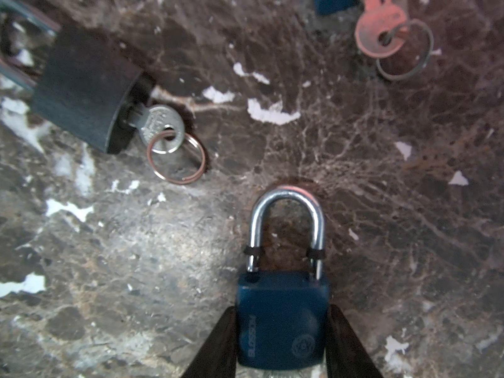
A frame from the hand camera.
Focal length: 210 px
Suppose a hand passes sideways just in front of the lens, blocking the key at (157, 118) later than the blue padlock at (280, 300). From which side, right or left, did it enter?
right
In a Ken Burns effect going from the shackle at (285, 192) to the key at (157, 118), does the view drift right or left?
left
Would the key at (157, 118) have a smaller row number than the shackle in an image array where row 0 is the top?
yes
